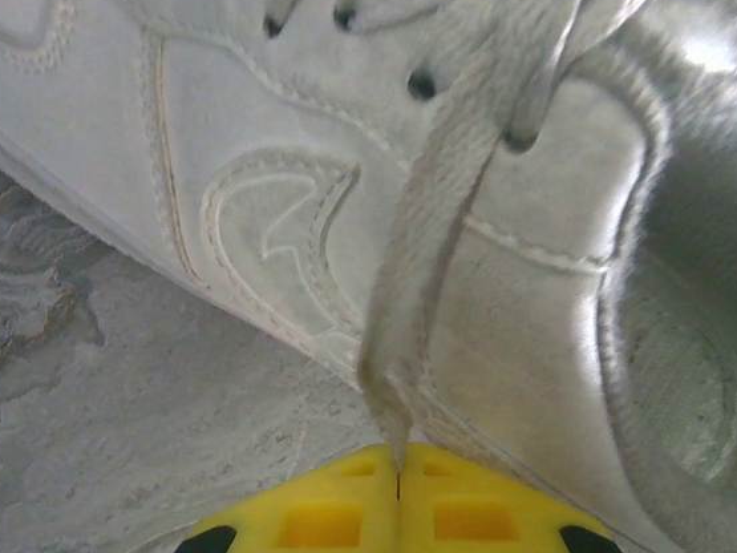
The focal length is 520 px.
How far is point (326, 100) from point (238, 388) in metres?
0.101

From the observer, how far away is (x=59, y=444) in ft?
0.454

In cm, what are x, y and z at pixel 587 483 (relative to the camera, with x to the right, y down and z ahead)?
(3.1, 2.9, 7.2)

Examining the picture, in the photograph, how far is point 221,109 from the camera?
0.078 metres

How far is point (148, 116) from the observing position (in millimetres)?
89

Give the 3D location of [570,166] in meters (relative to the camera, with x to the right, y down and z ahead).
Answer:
(0.022, -0.012, 0.056)

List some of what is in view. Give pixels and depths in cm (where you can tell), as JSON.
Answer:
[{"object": "shoe", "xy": [225, 130], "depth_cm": 7.9}, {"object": "flat white lace", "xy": [436, 212]}]

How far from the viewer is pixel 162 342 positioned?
0.143 metres

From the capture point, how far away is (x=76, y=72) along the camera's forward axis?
9.2 centimetres

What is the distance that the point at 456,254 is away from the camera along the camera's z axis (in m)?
0.064

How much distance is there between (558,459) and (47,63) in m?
0.108

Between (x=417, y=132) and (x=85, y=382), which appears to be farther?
(x=85, y=382)

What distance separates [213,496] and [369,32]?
129mm

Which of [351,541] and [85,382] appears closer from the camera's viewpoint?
[351,541]

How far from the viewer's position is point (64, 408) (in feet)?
0.456

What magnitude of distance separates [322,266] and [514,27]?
0.040 m

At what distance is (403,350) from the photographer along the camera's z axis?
0.075 meters

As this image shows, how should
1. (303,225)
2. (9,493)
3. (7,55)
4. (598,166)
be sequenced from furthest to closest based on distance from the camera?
(9,493) > (7,55) > (303,225) > (598,166)
